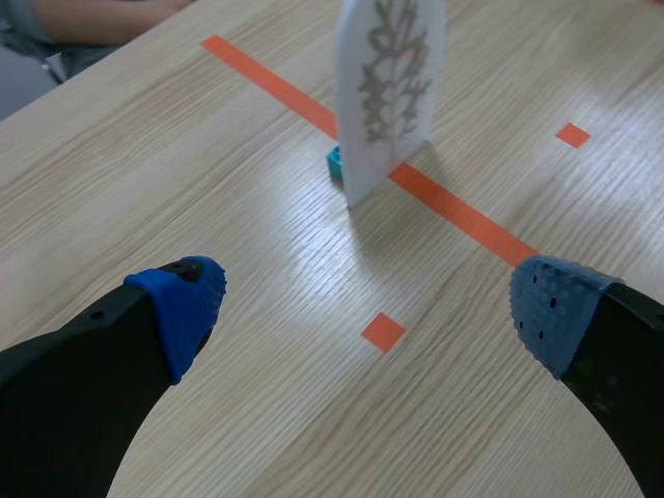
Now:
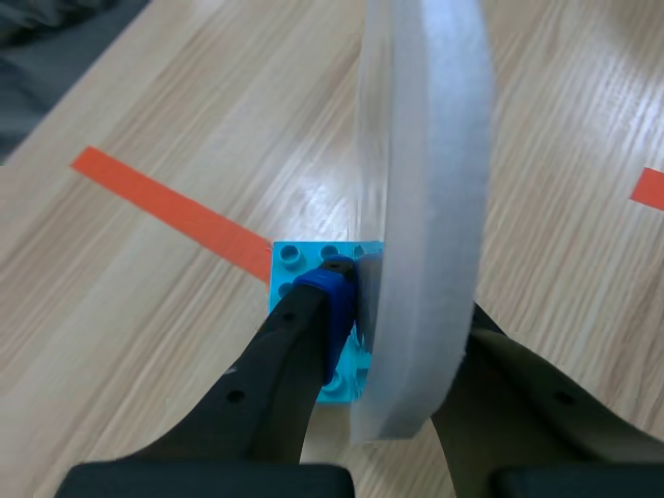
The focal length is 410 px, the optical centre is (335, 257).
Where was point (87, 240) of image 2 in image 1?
[207, 90]
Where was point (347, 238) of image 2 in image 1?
hidden
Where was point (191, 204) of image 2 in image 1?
[286, 84]
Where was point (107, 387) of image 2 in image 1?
[209, 172]
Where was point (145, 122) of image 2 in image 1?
[261, 30]
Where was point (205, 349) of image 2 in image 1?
[281, 163]
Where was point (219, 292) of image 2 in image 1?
[296, 135]
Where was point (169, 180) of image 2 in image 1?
[273, 67]
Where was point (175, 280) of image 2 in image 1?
[267, 123]
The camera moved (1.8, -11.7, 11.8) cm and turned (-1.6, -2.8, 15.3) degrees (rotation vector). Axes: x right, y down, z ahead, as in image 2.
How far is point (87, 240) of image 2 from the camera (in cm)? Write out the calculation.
Same point in image 1: (207, 90)
Lens distortion: small
Corrected for the turn = (207, 90) rotated by (1.6, 2.8, -15.3) degrees = (187, 117)
Disparity in y = 117 - 240 = -123 px
Pixels from centre = 117 - 257 = -140 px
Depth = (focal length · move down - pixels from centre · move ahead) / disparity = (410 · (-11.7) - (-140) · 11.8) / (-123) = (-4797 - (-1652)) / (-123) = -3145 / (-123) = 25.6 cm
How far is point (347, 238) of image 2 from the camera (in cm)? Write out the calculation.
Same point in image 1: hidden, so can't triangulate
Depth ≈ 20.6 cm
